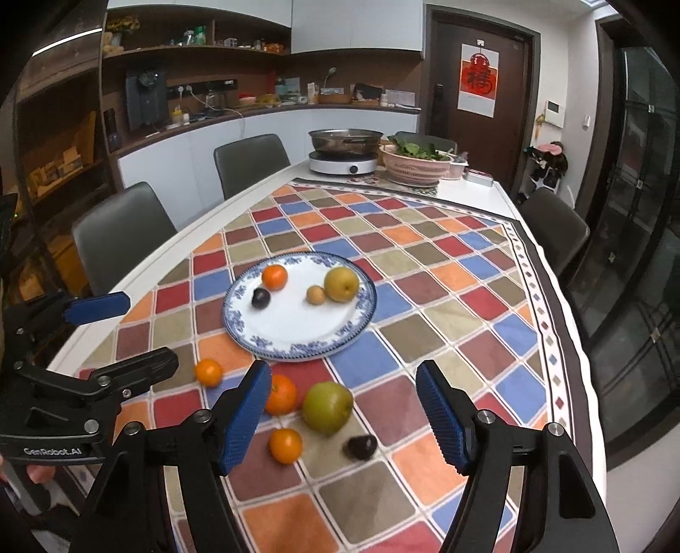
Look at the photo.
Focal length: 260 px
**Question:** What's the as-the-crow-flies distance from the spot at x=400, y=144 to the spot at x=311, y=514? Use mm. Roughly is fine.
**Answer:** About 990 mm

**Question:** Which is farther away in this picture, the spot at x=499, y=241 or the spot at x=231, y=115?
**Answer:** The spot at x=231, y=115

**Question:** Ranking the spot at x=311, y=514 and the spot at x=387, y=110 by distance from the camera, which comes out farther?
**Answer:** The spot at x=387, y=110

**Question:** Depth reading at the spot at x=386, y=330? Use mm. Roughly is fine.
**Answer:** About 336 mm

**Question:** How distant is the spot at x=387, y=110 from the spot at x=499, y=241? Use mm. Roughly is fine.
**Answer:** About 1595 mm

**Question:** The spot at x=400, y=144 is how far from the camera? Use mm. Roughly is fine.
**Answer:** About 808 mm

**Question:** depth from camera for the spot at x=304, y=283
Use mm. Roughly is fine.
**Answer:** About 399 mm

